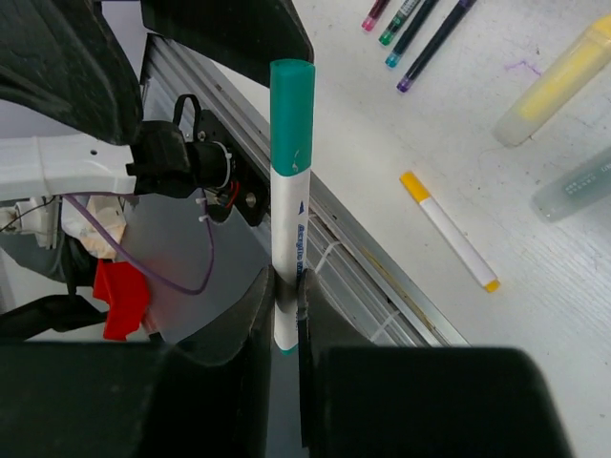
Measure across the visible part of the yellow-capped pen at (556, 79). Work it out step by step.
Physical size ≈ 2.3 cm
Endpoints: (547, 70), (572, 95)
Size in the image = sqrt((572 - 547)^2 + (95 - 70)^2) = 35 px
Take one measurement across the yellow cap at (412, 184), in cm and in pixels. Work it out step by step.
Physical size ≈ 2.9 cm
Endpoints: (404, 174), (424, 199)
Size in the image = sqrt((424 - 404)^2 + (199 - 174)^2) = 32 px
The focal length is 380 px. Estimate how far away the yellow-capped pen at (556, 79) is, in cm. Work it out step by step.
Depth = focal length * physical size / size in the image = 380 * 2.3 / 35 = 25.0 cm
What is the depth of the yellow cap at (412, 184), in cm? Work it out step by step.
Depth = focal length * physical size / size in the image = 380 * 2.9 / 32 = 34.4 cm
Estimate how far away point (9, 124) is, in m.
0.62
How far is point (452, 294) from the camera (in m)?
0.32
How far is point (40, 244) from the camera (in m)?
1.35
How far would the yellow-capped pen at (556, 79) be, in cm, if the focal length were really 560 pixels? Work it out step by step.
Depth = focal length * physical size / size in the image = 560 * 2.3 / 35 = 36.8 cm
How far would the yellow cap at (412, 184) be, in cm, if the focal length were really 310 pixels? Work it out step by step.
Depth = focal length * physical size / size in the image = 310 * 2.9 / 32 = 28.1 cm
